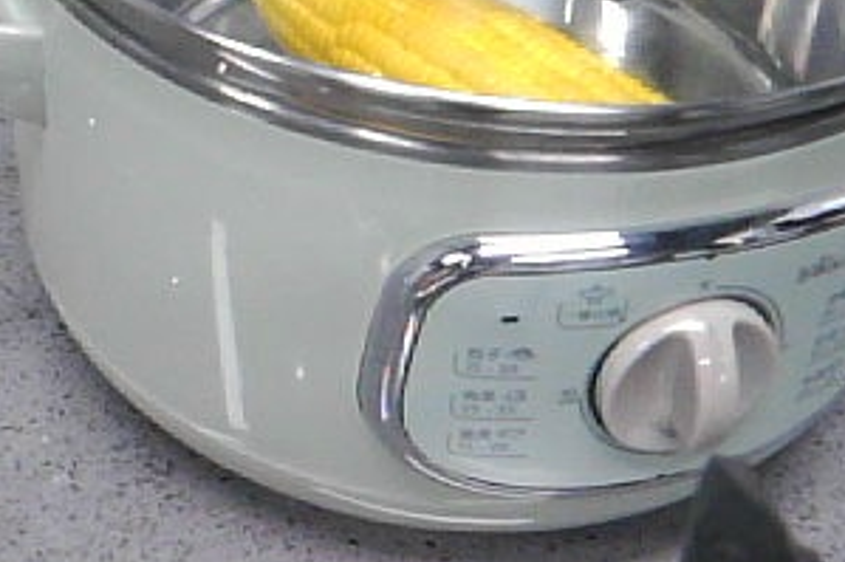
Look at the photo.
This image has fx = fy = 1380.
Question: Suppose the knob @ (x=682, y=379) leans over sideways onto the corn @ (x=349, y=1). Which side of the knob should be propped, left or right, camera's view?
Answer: Left

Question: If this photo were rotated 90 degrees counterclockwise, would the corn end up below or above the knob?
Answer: Below

